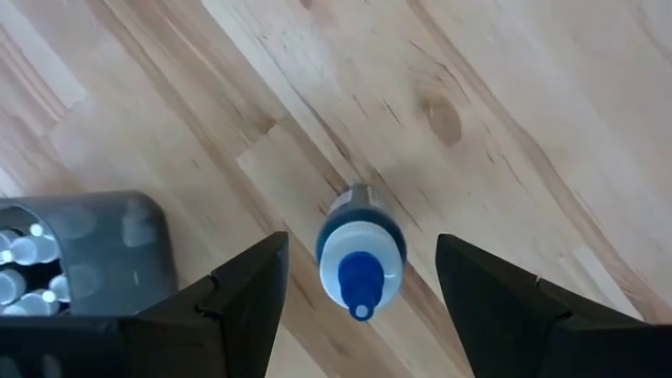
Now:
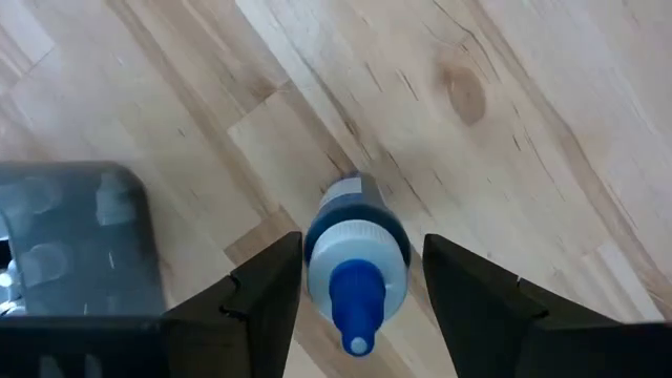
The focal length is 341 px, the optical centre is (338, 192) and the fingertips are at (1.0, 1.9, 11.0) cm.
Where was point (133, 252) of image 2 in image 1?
[155, 270]
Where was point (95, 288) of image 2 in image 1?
[122, 302]
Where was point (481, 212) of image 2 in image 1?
[463, 220]
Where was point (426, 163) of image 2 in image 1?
[412, 179]
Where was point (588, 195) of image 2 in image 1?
[559, 202]
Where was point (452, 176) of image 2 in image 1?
[435, 190]
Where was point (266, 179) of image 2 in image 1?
[270, 199]
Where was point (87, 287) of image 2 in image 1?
[116, 302]
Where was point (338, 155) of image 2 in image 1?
[333, 177]
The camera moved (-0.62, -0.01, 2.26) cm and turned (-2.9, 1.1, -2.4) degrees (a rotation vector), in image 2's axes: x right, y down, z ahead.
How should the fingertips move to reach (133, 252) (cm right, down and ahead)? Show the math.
Same point in image 1: (155, 270)
Lens distortion: small
Without the rotation = (155, 270) rotated by (2.9, -1.1, 2.4) degrees = (146, 245)
Shift in x = 146 - 133 = 13 px
Pixels from centre = 146 - 338 = -192 px
Depth = (focal length · move right - pixels from centre · move ahead) / shift = (341 · (-0.62) - (-192) · 2.26) / 13 = (-211.42 - (-433.92)) / 13 = 222.5 / 13 = 17.1 cm
Right of the camera = (x - centre x) · depth / focal length = (133 - 338) · 17.1 / 341 = -10.3 cm
Down from the camera = (y - centre y) · depth / focal length = (252 - 192) · 17.1 / 341 = 3.0 cm
From the fingertips = (right, down, depth) - fingertips = (-10.3, 3.0, 17.1) - (1.0, 1.9, 11.0) = (-11.3, 1.1, 6.1) cm
Between the fingers? no
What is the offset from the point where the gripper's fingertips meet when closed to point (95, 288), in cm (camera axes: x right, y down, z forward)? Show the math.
Same point in image 1: (122, 302)
Lens distortion: small
Without the rotation = (122, 302) rotated by (2.9, -1.1, 2.4) degrees = (112, 275)
Shift in x = 112 - 95 = 17 px
Pixels from centre = 112 - 338 = -226 px
Depth = (focal length · move right - pixels from centre · move ahead) / shift = (341 · (-0.62) - (-226) · 2.26) / 17 = (-211.42 - (-510.76)) / 17 = 299.34 / 17 = 17.6 cm
Right of the camera ≈ -12.8 cm
Down from the camera ≈ 5.0 cm
From the fingertips = (right, down, depth) - fingertips = (-12.8, 5.0, 17.6) - (1.0, 1.9, 11.0) = (-13.8, 3.1, 6.6) cm
Between the fingers? no
